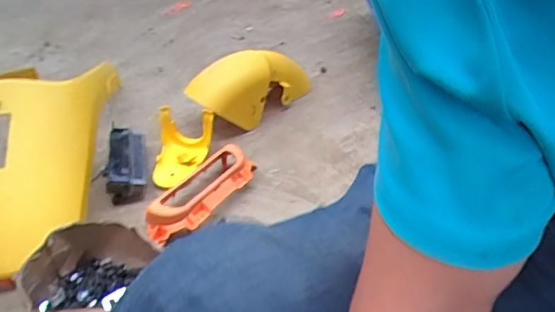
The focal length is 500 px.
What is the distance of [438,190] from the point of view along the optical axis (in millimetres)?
234

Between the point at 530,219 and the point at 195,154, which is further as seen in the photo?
the point at 195,154

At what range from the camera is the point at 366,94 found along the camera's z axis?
1.26 metres

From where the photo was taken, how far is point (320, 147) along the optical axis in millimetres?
1078

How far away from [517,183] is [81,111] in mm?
1090

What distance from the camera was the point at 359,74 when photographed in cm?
131.8

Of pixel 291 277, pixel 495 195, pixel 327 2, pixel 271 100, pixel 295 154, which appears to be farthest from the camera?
pixel 327 2

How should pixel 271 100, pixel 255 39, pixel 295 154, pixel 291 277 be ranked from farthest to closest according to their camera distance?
pixel 255 39, pixel 271 100, pixel 295 154, pixel 291 277

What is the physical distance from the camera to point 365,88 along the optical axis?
1.28m

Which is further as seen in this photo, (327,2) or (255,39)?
(327,2)

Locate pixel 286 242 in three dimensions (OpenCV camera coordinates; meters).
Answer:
(0.006, 0.061, 0.356)

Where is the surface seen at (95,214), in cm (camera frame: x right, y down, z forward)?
(-34.4, 11.1, 95.1)

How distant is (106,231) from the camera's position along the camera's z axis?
2.608 ft

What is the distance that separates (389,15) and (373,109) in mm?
994

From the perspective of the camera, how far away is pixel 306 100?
4.062 ft

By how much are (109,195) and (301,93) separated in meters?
0.53

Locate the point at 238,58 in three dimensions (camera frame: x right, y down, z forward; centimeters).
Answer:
(-9.0, -22.2, 115.3)

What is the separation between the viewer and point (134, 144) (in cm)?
105.9

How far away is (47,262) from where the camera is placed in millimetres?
758

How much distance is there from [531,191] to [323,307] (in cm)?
16.5

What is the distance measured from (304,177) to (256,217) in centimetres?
13.7

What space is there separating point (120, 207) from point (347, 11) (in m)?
1.11

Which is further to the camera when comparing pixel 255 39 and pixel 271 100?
pixel 255 39
